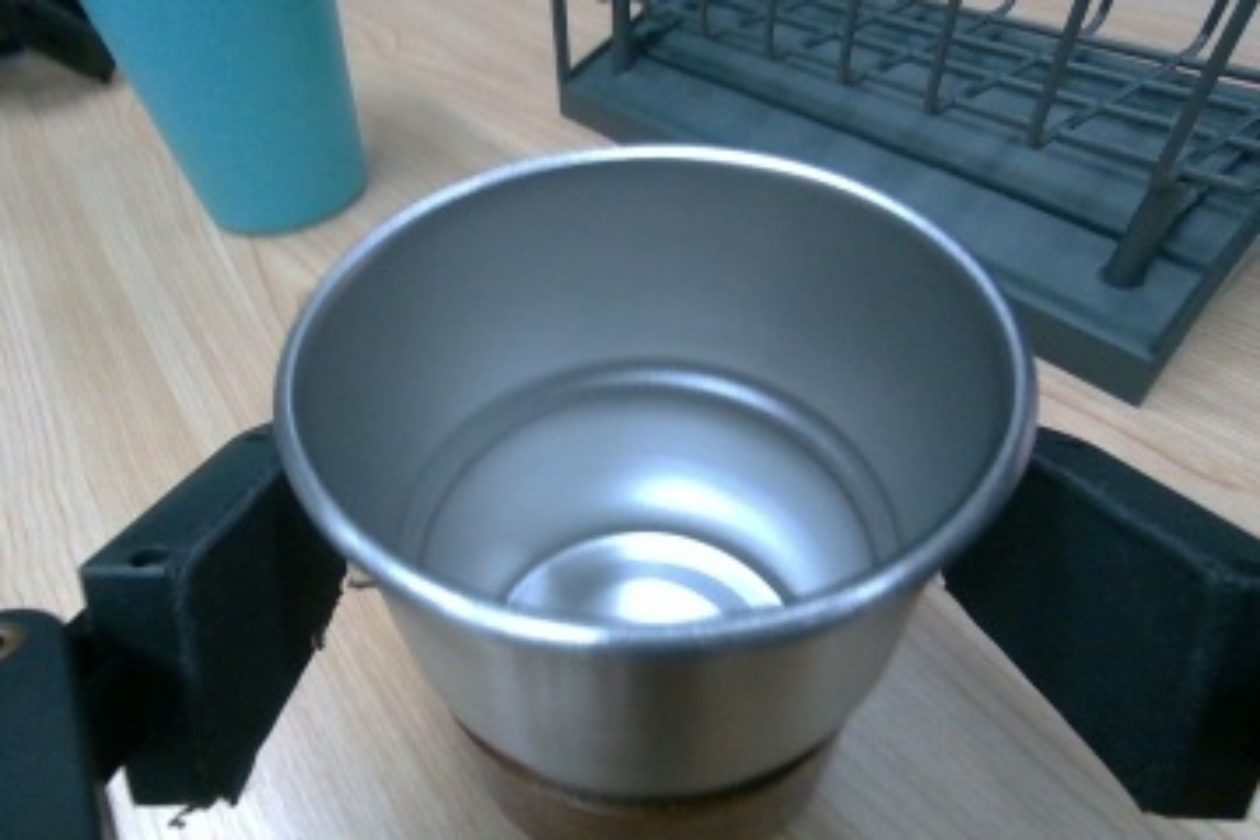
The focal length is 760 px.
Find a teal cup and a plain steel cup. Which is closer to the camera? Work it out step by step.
Teal cup: pixel (232, 64), depth ≈ 22.1 cm
Plain steel cup: pixel (656, 383), depth ≈ 12.8 cm
Compare the depths: 12.8 < 22.1
Closer to the camera: plain steel cup
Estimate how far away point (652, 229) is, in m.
0.109
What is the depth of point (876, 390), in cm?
10.0
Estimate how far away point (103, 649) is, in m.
0.062
